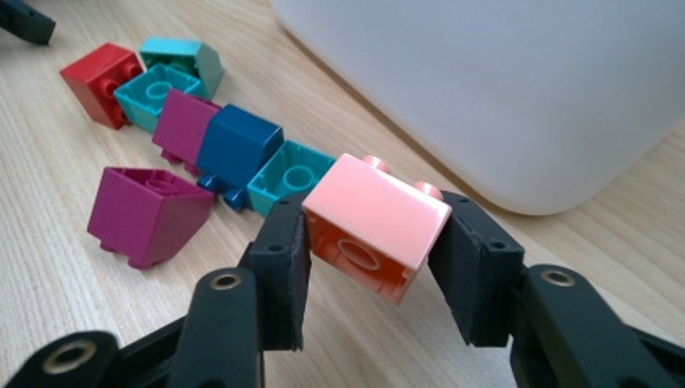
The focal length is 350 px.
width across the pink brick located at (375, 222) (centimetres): 3.1
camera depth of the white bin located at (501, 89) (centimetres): 12.5
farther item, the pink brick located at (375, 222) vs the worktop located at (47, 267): worktop
